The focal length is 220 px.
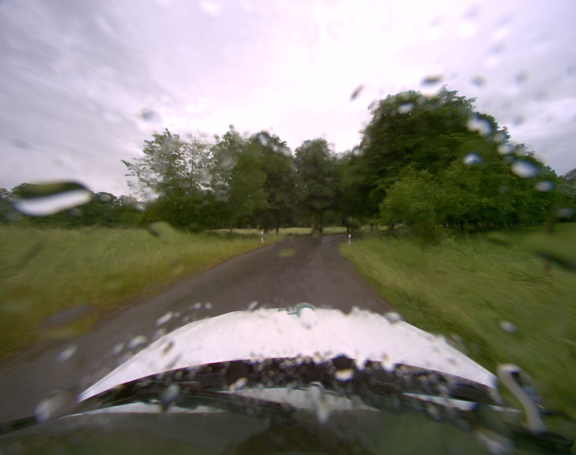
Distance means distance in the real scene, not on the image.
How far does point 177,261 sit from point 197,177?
12.1m

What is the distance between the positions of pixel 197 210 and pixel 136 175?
4.87 metres

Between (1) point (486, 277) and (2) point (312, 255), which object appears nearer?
(1) point (486, 277)

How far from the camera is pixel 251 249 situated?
534 inches

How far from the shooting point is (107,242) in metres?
7.15

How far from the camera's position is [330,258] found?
1092 cm

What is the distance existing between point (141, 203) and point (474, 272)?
18279 millimetres

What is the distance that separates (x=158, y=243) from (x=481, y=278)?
10239mm

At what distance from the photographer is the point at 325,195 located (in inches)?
1319

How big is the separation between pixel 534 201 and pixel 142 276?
4086 cm

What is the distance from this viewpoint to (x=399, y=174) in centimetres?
1578

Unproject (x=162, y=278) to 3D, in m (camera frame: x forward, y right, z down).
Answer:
(6.04, -3.62, 1.44)

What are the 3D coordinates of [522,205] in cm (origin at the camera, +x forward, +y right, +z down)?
(2781, 2971, -265)

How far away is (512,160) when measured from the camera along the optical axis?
28274mm

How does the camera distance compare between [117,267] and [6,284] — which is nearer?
[6,284]

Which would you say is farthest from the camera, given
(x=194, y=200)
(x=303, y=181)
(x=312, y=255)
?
(x=303, y=181)

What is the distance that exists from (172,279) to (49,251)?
2.68 metres

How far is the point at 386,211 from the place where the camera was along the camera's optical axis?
11.6 meters

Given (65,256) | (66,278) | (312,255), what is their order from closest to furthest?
(66,278), (65,256), (312,255)

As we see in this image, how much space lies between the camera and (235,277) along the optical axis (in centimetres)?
655

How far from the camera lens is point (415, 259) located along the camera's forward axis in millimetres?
7148

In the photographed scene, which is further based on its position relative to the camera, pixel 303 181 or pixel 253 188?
pixel 303 181

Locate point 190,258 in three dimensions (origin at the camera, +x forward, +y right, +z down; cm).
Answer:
(790, -373, 117)
